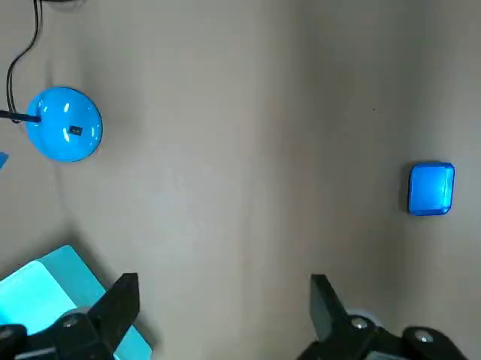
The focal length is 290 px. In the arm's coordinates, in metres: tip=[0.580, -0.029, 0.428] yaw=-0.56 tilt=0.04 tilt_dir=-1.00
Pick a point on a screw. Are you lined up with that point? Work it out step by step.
Screw: pixel (422, 335)
Going straight down, the gripper lands at: (232, 178)
Gap right in the image ≈ 0.062 m
Gap up in the image ≈ 0.014 m (as if seen from straight overhead; perspective puts the point's pixel below the landing spot)
Image right, in the arm's axes = (cos(yaw), sin(yaw)) = (cos(-0.56), sin(-0.56)) = (0.847, -0.531)
Image up, in the arm's axes = (-sin(yaw), cos(yaw)) = (0.531, 0.847)
Move = gap right · image right + gap up · image up = 0.062 · (0.847, -0.531) + 0.014 · (0.531, 0.847) = (0.060, -0.021) m
Goal = tip + move = (0.580, -0.029) + (0.060, -0.021) = (0.640, -0.050) m
Length of the move = √(0.060² + (-0.021)²) = 0.064 m
Lined up (within 0.02 m)? 0.064 ≥ 0.02, so no
